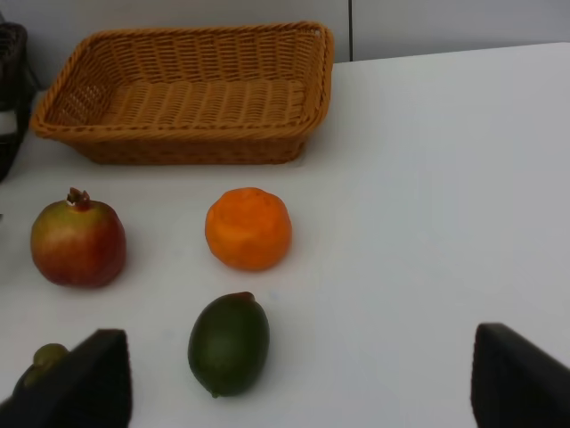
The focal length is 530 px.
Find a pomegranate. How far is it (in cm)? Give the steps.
Pixel: (77, 232)
Endpoints: (78, 191), (78, 287)
Size in the image = 287 − 191 = 96 px
Physical size ≈ 8.0 cm
Depth = focal length × physical size / size in the image = 530 × 8.0 / 96 = 44.2 cm
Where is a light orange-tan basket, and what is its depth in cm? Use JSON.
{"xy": [220, 94], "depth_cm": 65.1}
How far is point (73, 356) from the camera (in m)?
0.10
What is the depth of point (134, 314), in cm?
45.0
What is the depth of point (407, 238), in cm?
47.3
